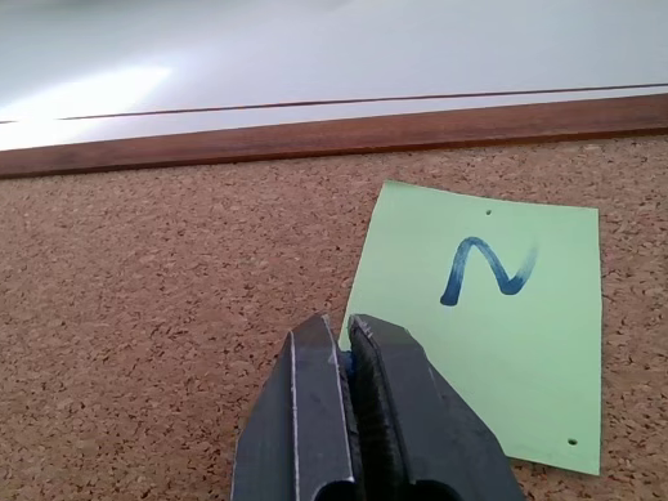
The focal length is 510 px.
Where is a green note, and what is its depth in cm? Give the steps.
Pixel: (506, 325)
Edges: (348, 308), (601, 342)
Apparent size = sqrt((601 - 348)**2 + (342 - 308)**2) = 255 px
Physical size ~ 5.3 cm
Distance = focal length * physical size / apparent size = 510 * 5.3 / 255 = 10.6 cm
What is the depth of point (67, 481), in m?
0.107
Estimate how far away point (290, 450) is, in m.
0.064
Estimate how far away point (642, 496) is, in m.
0.084
